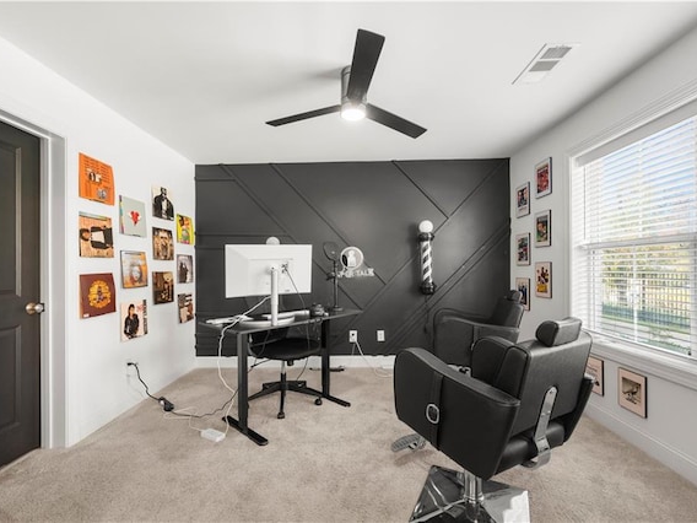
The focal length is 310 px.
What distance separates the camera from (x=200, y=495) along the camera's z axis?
1.67 m

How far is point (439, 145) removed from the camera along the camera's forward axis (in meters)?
3.30

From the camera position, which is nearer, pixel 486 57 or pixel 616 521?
pixel 616 521

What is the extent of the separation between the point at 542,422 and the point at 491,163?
3.21 metres

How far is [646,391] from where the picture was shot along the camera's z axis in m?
1.94

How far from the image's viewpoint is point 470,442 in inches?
45.6

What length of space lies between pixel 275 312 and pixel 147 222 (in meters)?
1.65

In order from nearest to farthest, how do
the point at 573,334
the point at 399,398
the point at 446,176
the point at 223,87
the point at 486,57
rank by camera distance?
the point at 573,334, the point at 399,398, the point at 486,57, the point at 223,87, the point at 446,176

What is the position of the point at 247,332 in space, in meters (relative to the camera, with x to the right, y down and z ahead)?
(-0.69, 0.49, 2.15)

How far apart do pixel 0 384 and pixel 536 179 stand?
4.48 metres

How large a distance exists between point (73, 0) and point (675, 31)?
3111 millimetres

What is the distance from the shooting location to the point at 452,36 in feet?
5.56

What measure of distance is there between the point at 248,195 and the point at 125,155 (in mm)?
1341

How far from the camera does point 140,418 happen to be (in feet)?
8.26

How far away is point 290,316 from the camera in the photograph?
2.58 metres

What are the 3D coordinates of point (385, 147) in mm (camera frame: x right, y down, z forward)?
(415, -1241, 3359)

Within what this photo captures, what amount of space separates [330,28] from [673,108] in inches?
81.4

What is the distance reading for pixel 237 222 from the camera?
12.7 ft

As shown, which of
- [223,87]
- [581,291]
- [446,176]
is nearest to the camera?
[223,87]

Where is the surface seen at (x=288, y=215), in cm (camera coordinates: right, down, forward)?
(-73, -57, 384)

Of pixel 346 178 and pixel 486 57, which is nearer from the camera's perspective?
pixel 486 57

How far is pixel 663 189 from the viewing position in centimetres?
192

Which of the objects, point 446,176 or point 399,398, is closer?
point 399,398
